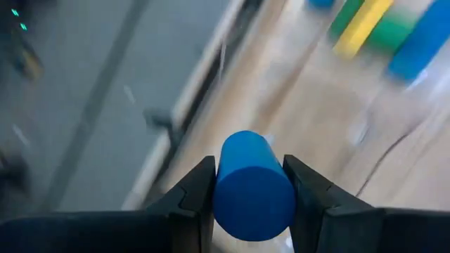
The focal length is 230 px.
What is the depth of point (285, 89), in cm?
28.7
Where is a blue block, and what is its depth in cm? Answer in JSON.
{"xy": [427, 38], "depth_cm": 22.1}
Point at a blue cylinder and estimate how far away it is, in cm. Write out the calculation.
Pixel: (254, 201)
Edges: (216, 180), (294, 193)
Size in pixels = √((294 - 216)² + (193 - 180)²) = 79 px
Actual size ≈ 2.7 cm
Depth = focal length · actual size / size in pixels = 230 · 2.7 / 79 = 7.9 cm
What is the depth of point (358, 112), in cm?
25.5
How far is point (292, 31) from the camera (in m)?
0.287
